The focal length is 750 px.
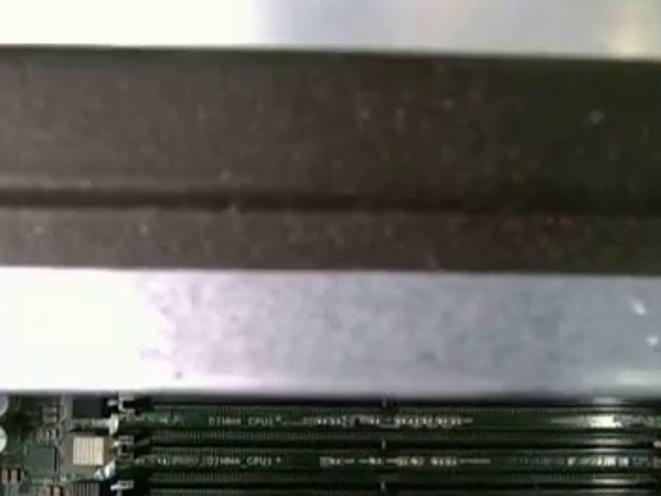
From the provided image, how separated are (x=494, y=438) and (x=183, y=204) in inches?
6.31

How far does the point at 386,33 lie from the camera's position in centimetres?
22.8

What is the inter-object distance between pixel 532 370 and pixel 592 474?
0.530ft

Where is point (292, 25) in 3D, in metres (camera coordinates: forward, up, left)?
(0.227, 0.066, 0.011)

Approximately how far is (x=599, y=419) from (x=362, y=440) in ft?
0.198

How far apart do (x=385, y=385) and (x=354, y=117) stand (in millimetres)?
14

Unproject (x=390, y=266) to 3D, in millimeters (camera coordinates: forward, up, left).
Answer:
(41, -1, -3)

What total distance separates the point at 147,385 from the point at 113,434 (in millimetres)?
142

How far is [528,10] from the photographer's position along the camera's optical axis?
0.749 ft

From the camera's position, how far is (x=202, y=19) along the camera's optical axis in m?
0.226

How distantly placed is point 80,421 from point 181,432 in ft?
0.080

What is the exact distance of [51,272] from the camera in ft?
0.132

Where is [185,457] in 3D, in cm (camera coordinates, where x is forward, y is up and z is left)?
(18.3, -5.2, 3.6)

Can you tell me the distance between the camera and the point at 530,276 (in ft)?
0.133

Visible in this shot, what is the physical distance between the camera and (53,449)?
184mm

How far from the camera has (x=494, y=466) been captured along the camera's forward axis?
0.184 m

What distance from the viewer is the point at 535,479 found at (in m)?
0.183

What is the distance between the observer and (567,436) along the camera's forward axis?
0.184 meters
